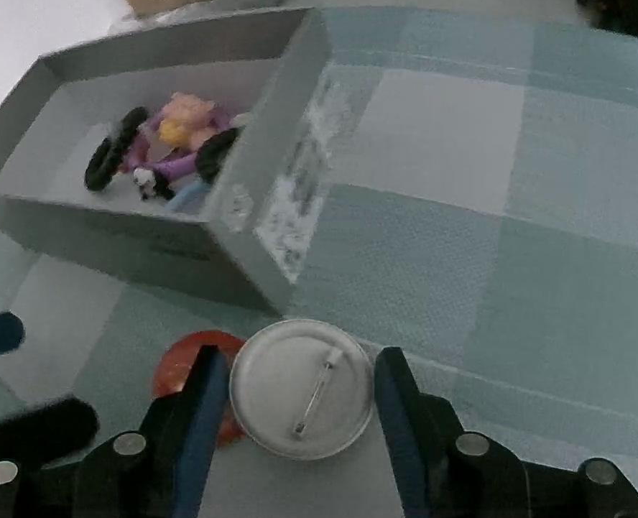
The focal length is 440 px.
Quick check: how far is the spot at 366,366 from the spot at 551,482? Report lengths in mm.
about 64mm
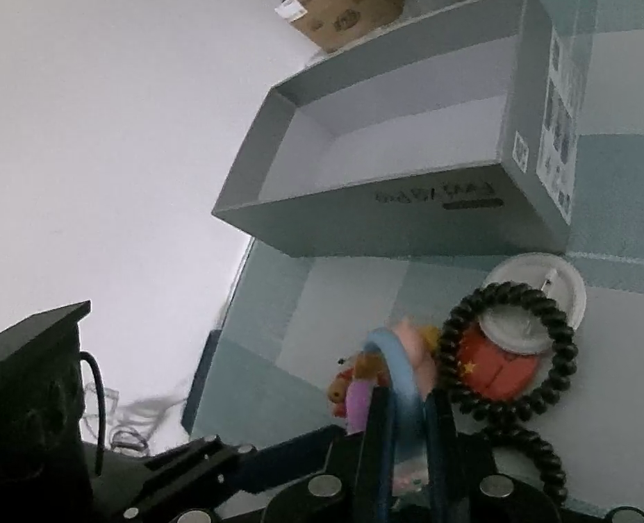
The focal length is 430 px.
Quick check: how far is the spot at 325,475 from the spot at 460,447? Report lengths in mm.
about 31mm
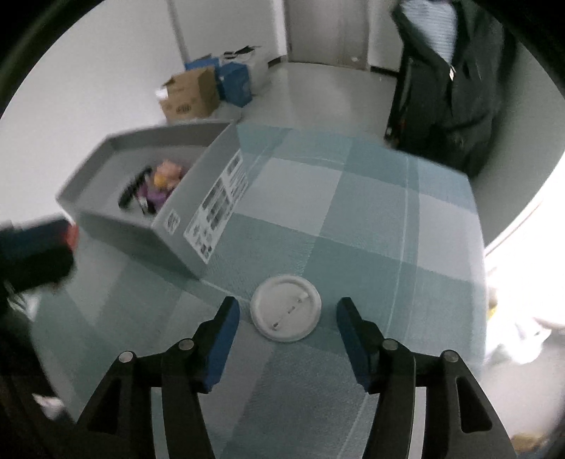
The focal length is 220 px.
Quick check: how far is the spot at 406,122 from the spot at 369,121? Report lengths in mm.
about 798mm
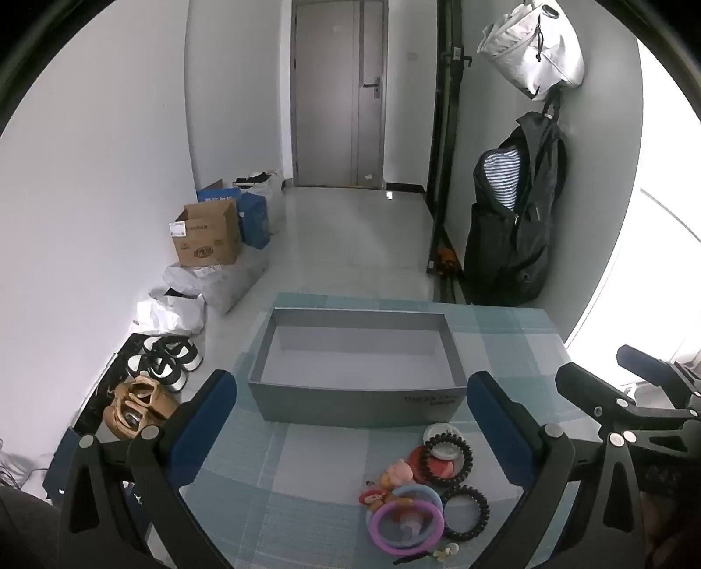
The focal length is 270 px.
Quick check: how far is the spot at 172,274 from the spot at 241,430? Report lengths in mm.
about 963mm
